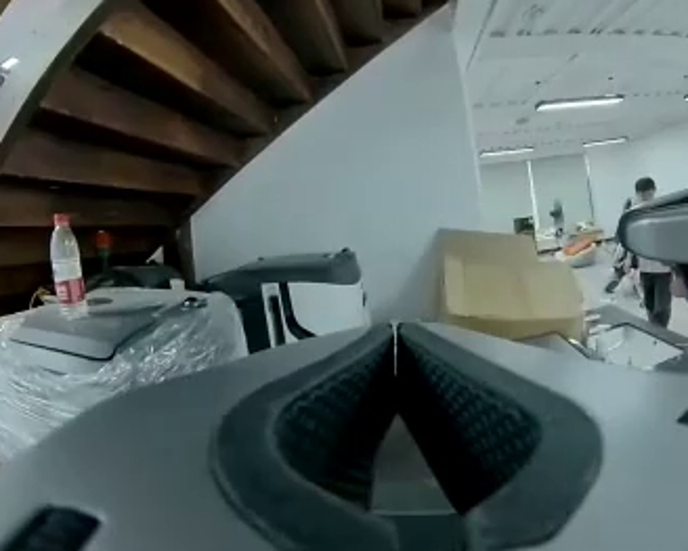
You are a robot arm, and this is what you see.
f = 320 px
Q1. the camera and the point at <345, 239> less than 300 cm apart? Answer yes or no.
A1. Yes

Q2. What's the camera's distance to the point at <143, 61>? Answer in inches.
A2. 28.4 in

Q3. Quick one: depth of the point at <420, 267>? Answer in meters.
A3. 1.756 m

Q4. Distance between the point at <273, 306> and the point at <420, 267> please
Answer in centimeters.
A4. 84.5 cm

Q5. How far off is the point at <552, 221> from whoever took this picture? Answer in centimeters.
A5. 437.3 cm

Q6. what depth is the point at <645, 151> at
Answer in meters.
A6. 3.634 m

